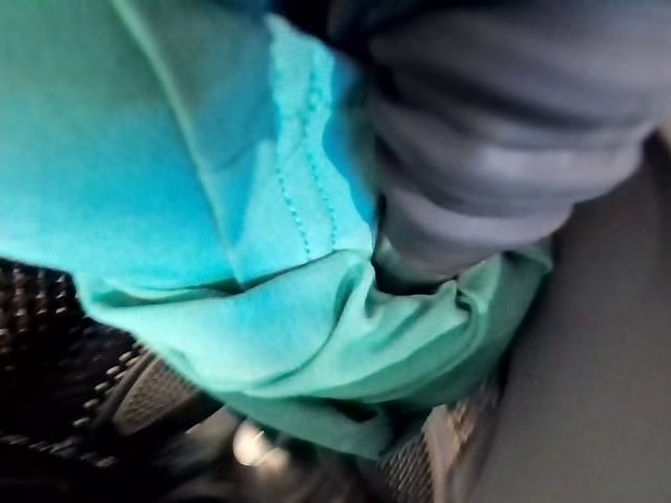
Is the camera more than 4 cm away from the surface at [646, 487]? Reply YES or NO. YES
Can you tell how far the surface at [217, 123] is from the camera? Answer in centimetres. The depth is 5.5 cm.
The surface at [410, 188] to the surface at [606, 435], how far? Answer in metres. Approximately 0.080 m.
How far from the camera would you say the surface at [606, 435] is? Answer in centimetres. I'd say 8.2 cm.
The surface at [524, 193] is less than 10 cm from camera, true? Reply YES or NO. YES
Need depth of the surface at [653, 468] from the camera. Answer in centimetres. Around 9.8 cm.
